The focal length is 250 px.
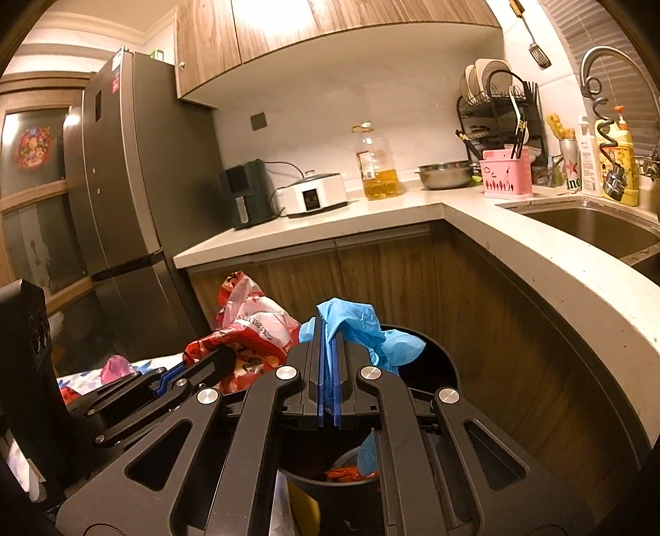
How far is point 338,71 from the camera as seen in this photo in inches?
40.35

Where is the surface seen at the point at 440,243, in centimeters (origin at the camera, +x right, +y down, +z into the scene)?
(34.2, -5.7, 69.8)

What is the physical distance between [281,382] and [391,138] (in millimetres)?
1268

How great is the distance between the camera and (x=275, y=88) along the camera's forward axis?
1101 millimetres

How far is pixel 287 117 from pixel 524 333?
1.331 meters

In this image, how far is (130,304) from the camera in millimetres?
866

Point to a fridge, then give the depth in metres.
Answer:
(124, 186), 0.672 metres

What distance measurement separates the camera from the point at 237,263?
84.6 centimetres

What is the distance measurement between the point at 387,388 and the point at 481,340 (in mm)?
576

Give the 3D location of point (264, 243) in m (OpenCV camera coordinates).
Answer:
(-0.200, -0.059, 0.788)

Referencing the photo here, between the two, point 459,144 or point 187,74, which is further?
point 459,144

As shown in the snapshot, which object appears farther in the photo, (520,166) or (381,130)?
(381,130)

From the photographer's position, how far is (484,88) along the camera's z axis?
64.8 centimetres

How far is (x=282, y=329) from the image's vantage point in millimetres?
159

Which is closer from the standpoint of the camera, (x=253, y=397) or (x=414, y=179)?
(x=253, y=397)

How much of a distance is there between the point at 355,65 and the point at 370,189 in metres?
0.714

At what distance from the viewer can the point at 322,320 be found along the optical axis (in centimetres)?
12.3

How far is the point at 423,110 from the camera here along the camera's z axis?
102.8 cm

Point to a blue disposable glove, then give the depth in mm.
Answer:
[363, 330], 125 mm

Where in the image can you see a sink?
(590, 227)
